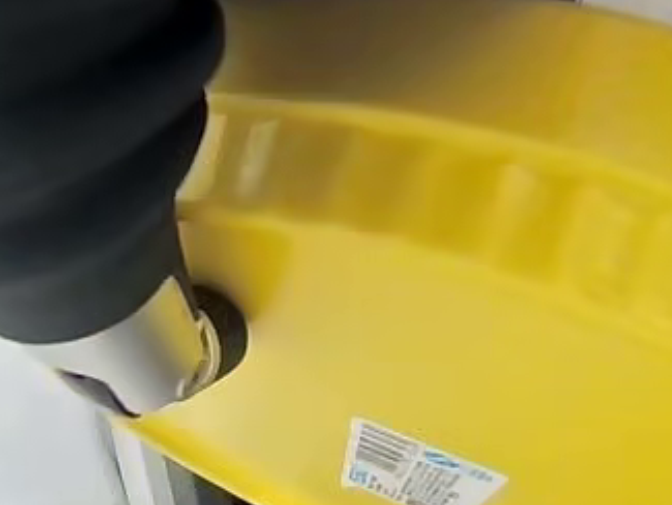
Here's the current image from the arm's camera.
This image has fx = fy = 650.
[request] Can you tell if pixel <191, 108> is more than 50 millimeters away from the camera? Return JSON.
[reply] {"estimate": true}
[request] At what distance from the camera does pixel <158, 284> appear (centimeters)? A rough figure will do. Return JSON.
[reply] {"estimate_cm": 9}
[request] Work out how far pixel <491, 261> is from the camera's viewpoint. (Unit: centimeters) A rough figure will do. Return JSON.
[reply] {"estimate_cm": 8}
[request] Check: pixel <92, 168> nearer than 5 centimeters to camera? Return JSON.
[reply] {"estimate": false}
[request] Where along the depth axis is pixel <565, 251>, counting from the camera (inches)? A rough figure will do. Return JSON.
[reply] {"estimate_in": 3}
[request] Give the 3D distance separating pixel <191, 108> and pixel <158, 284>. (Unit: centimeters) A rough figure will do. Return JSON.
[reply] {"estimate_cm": 3}
